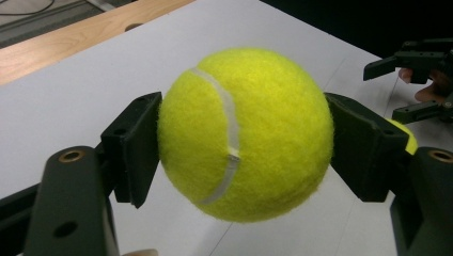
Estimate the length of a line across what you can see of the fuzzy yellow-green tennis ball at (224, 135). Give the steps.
Actual size: about 6.5 cm
Endpoints: (158, 135), (332, 135)
Apparent size = 332 - 158 = 174 px
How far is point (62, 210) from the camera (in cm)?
5.3
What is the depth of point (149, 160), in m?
0.089
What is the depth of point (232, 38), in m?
0.402
